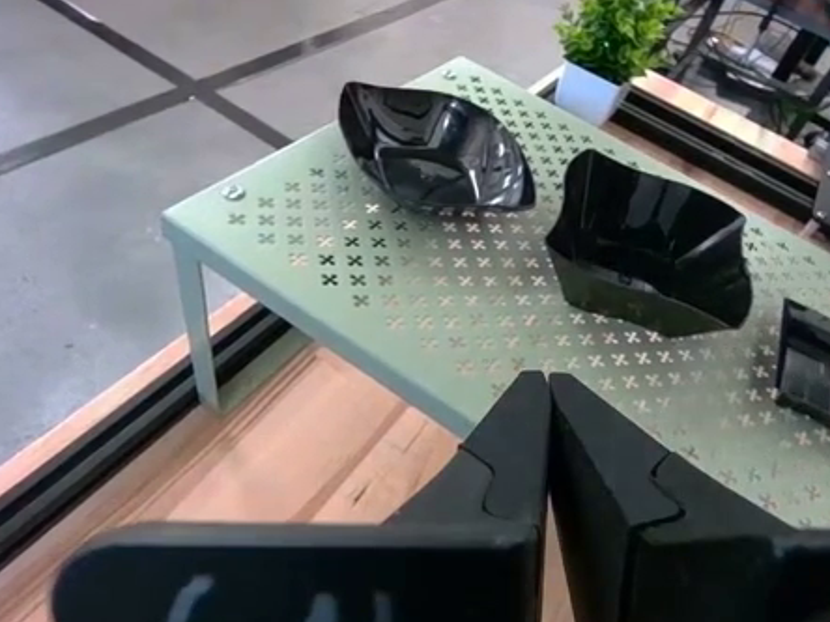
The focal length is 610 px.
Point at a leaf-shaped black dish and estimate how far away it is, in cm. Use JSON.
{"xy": [434, 148], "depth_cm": 28.9}
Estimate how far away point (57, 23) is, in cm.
205.1
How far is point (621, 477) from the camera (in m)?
0.068
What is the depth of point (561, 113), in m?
0.383
